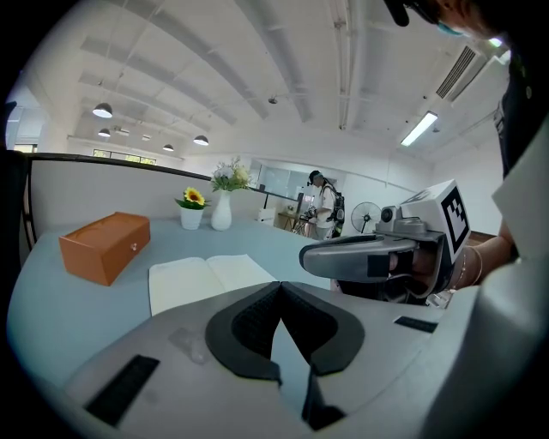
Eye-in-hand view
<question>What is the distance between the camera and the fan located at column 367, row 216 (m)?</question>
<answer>2.888 meters.</answer>
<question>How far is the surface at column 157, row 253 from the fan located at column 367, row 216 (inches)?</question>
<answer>145.8 inches.</answer>
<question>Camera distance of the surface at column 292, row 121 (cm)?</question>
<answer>356.7 centimeters.</answer>
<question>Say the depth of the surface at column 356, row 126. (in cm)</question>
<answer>278.5 centimeters.</answer>
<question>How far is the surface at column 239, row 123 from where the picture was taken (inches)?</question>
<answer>164.9 inches.</answer>
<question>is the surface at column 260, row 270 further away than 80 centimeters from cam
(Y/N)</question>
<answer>N.</answer>
